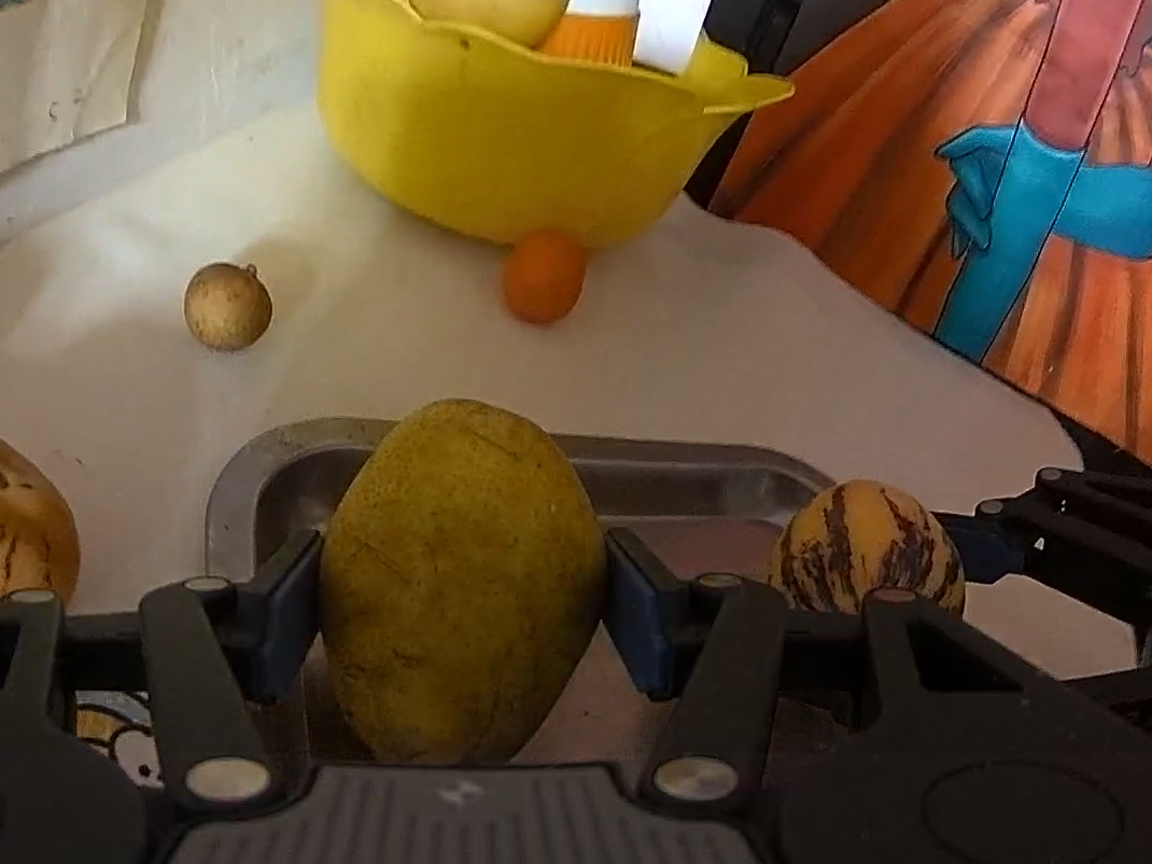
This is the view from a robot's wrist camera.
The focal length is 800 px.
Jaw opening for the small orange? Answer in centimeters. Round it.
3
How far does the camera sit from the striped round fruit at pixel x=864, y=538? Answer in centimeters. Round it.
17
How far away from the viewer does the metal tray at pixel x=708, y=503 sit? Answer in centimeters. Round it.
24
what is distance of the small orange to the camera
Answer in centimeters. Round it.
29
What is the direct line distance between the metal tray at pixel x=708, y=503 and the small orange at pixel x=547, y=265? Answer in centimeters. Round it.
10
